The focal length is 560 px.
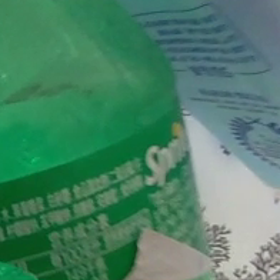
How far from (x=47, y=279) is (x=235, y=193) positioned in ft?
0.324

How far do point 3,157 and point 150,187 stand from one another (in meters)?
0.022

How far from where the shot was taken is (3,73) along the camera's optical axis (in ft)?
0.243

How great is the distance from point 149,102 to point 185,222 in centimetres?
2.0

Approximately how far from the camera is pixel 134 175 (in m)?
0.079

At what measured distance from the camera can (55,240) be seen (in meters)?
0.074

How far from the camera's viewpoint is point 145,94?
3.31 inches

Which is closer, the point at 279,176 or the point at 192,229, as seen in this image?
the point at 192,229

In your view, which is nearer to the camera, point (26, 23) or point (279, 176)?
point (26, 23)

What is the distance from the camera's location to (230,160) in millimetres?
163

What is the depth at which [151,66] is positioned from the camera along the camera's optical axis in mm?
90

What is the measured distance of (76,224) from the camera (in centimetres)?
7.5

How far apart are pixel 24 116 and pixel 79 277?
0.076 feet

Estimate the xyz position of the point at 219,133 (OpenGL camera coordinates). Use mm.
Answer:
(19, 2, -142)

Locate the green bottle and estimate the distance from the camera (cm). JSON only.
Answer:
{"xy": [4, 175], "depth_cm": 7.1}

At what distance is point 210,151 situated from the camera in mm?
160

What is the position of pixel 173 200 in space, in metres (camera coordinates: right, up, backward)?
(0.005, -0.009, -0.086)

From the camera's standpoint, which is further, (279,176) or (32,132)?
(279,176)
